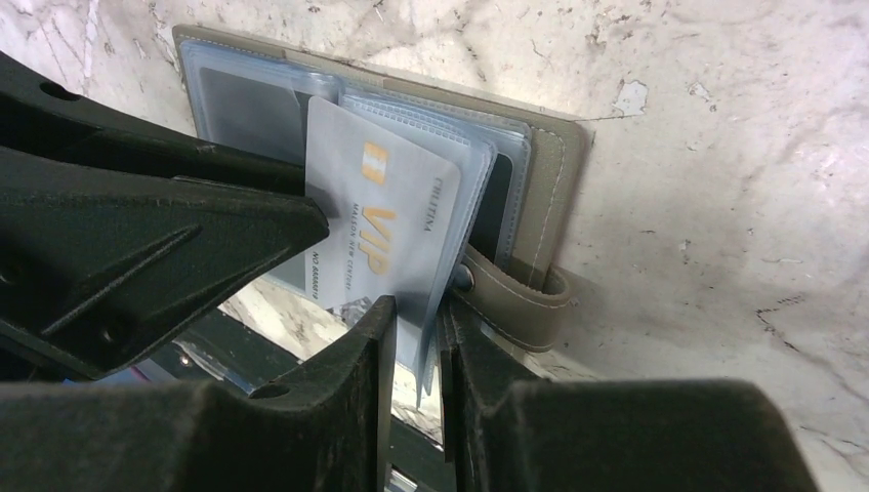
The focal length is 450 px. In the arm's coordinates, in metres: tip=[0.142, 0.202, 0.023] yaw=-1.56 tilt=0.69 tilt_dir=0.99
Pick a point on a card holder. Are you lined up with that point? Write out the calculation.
Card holder: pixel (516, 294)
Going straight down, the gripper lands at: (417, 303)
Error right in the picture ≈ 0.034 m
Error up in the picture ≈ 0.016 m
Picture right, in the arm's axes = (cos(yaw), sin(yaw)) = (cos(-1.56), sin(-1.56)) = (0.011, -1.000)
Picture up, in the arm's axes = (-sin(yaw), cos(yaw)) = (1.000, 0.011)
Move = error right × picture right + error up × picture up = 0.034 × (0.011, -1.000) + 0.016 × (1.000, 0.011) = (0.016, -0.034) m
Target = tip + move = (0.142, 0.202) + (0.016, -0.034) = (0.158, 0.168) m
Length of the move = √(0.016² + (-0.034)²) = 0.038 m
Lined up (within 0.02 m)? 0.038 ≥ 0.02, so no
